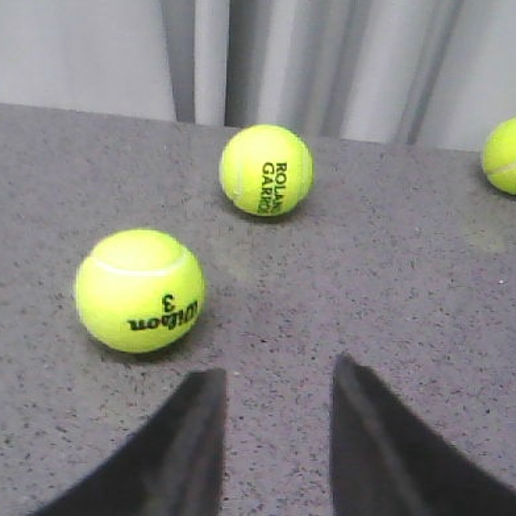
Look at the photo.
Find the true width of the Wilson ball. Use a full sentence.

The Wilson ball is approximately 6.9 centimetres in width.

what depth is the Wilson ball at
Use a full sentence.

From the lens, the Wilson ball is about 32.7 centimetres away.

